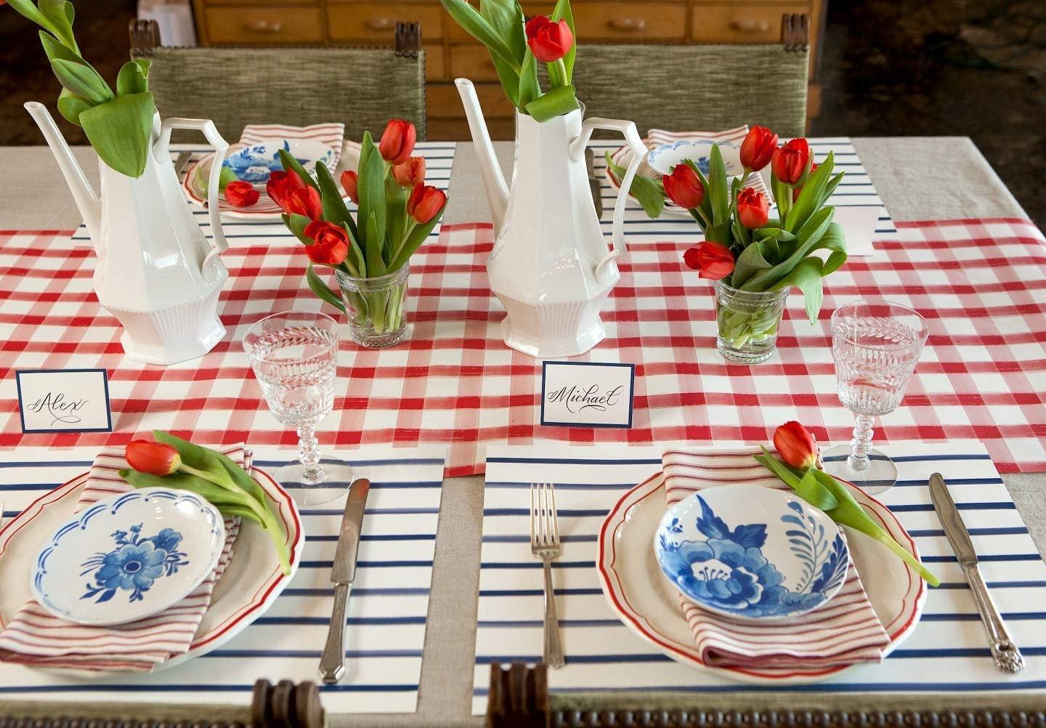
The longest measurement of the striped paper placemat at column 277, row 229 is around 1.5 feet.
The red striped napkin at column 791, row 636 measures 0.4 feet across.
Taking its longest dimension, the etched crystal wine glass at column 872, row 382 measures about 0.5 feet.
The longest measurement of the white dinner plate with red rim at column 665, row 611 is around 0.9 feet.
